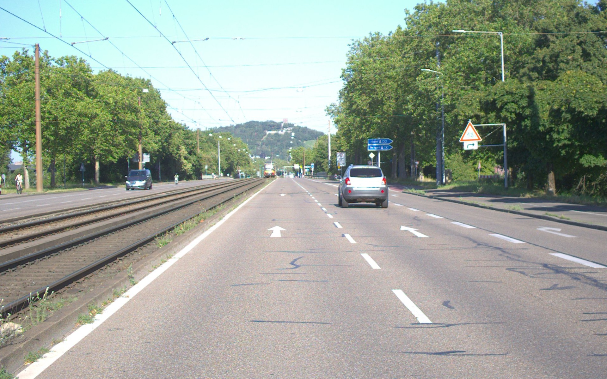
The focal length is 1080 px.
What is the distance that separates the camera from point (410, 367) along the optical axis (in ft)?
27.7

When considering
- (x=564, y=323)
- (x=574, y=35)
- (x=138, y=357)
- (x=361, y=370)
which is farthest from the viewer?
(x=574, y=35)

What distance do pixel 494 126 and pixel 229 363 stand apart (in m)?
51.4

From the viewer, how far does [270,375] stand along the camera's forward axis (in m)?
8.05

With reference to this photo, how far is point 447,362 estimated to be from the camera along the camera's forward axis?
863cm

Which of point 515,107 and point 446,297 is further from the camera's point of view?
point 515,107

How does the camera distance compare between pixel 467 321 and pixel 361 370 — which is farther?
pixel 467 321

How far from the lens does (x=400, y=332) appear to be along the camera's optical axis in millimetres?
10249

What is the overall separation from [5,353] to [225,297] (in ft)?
16.1

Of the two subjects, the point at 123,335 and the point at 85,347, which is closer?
the point at 85,347

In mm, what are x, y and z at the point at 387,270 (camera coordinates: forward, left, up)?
(16344, -1290, -1269)

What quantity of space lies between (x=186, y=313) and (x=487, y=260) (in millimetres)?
7961

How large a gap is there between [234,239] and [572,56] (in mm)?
43583

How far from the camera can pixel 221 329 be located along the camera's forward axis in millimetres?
10405

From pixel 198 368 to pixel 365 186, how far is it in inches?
1324

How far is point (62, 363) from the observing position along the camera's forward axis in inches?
335

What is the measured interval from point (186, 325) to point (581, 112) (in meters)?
29.4

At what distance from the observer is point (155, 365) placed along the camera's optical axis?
27.9 ft

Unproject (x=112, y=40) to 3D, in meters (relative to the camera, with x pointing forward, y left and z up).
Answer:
(34.30, 6.00, 4.58)

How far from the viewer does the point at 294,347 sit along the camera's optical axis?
930cm

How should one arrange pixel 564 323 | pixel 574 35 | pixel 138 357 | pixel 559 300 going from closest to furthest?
pixel 138 357, pixel 564 323, pixel 559 300, pixel 574 35

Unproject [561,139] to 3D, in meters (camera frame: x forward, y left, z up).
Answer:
(47.21, -11.35, 2.02)

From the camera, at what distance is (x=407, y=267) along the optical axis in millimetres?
16967
